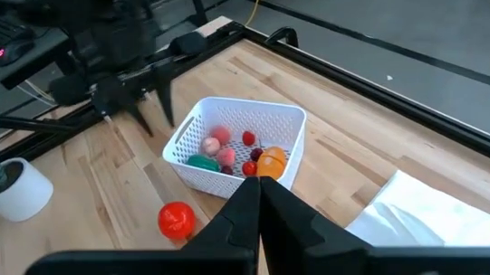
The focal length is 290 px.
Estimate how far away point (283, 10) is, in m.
2.922
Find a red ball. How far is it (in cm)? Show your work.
Pixel: (177, 218)
Endpoints: (158, 220), (195, 220)
Size in pixels = 195 - 158 = 37 px
Real size ~ 5.2 cm
Distance = focal length * real size / size in pixels = 290 * 5.2 / 37 = 40.8 cm
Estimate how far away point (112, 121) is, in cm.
68.6
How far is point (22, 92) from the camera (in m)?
2.512
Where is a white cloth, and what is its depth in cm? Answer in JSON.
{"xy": [412, 217], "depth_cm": 34.4}
